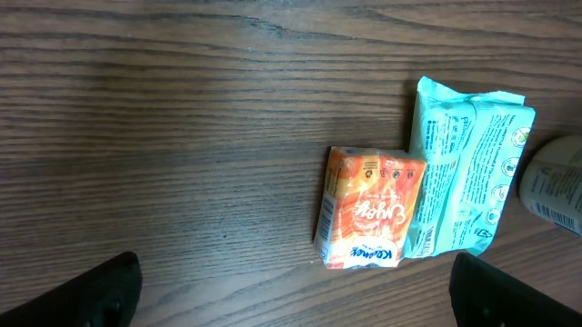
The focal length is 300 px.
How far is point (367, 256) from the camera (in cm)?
18.5
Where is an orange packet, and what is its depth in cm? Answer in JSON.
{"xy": [373, 176], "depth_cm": 16.7}
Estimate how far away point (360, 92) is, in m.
0.175
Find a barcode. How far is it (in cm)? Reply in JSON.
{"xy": [328, 205], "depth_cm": 17.8}
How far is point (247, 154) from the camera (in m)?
0.172
